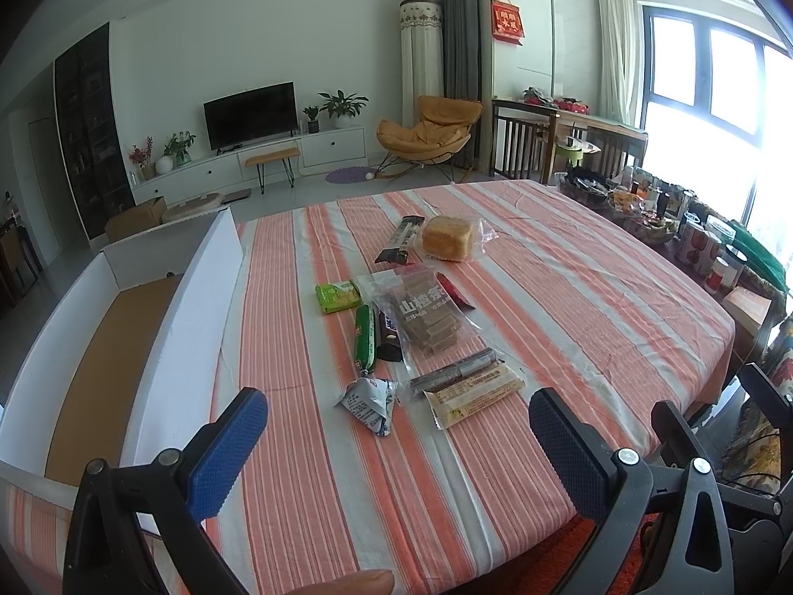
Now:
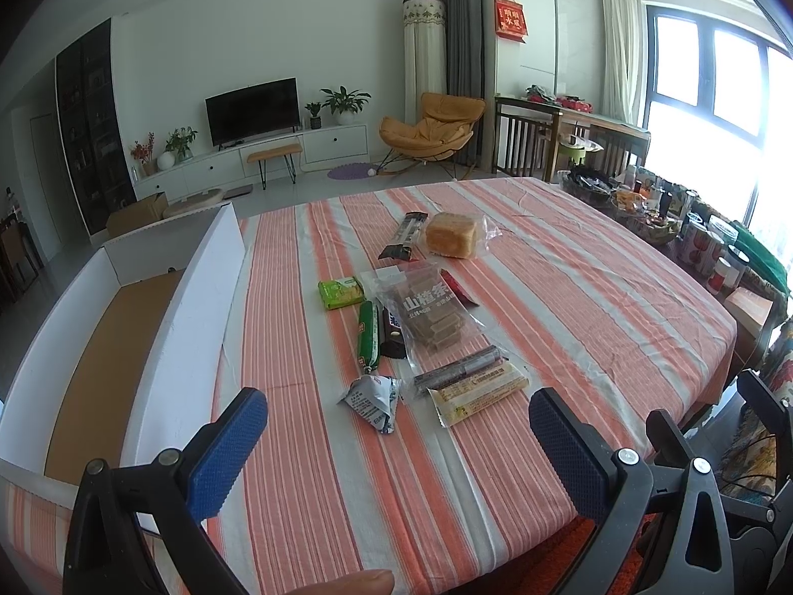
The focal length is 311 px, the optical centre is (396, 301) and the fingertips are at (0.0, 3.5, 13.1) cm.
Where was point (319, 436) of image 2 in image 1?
[316, 437]
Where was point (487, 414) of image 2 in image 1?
[483, 415]
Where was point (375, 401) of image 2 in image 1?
[371, 404]
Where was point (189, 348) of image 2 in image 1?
[186, 350]
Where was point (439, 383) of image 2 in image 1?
[435, 386]
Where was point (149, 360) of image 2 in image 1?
[148, 363]
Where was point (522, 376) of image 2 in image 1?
[518, 378]
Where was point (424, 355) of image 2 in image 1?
[421, 357]
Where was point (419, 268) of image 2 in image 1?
[416, 271]
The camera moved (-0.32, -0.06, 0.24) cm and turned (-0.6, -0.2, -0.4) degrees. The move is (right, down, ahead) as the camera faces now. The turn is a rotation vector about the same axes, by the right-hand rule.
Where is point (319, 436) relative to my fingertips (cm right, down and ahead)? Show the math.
Match in image 1: (316, 437)
Lens distortion: small
Without the rotation = (316, 437) rotated by (0.6, 0.2, 0.4) degrees = (317, 432)
Disparity in y = 432 - 436 = -4 px, too small to triangulate
Depth by eye ≈ 25.1 cm
Right of the camera ≈ -6.8 cm
Down from the camera ≈ 12.0 cm
From the fingertips = (right, down, depth) - fingertips = (-6.8, 12.0, 25.1) - (0.0, 3.5, 13.1) = (-6.8, 8.5, 12.0) cm
Would closing now pinch that exact spot? no
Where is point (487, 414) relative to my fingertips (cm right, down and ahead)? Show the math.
Match in image 1: (483, 415)
Lens distortion: small
Without the rotation = (483, 415) rotated by (0.6, 0.2, 0.4) degrees = (483, 412)
Disparity in x = 483 - 487 = -4 px, too small to triangulate
Depth by eye ≈ 26.3 cm
Right of the camera ≈ 8.3 cm
Down from the camera ≈ 10.3 cm
From the fingertips = (right, down, depth) - fingertips = (8.3, 10.3, 26.3) - (0.0, 3.5, 13.1) = (8.3, 6.8, 13.2) cm
Would closing now pinch that exact spot? no
